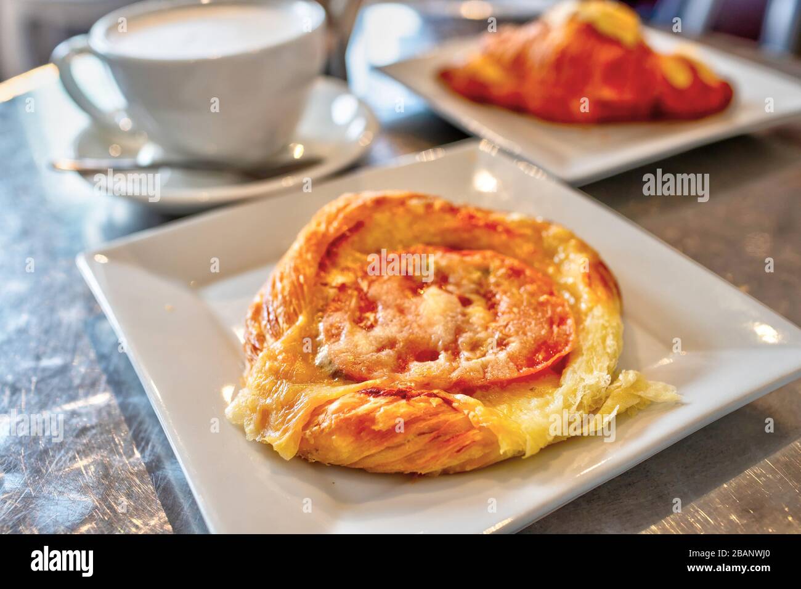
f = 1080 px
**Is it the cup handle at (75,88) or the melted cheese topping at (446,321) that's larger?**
melted cheese topping

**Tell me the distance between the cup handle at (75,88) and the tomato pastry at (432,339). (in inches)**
9.3

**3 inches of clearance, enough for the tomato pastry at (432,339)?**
No.

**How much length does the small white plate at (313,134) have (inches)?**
5.6

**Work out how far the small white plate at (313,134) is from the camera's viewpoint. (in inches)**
21.2

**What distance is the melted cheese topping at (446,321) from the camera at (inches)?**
14.4

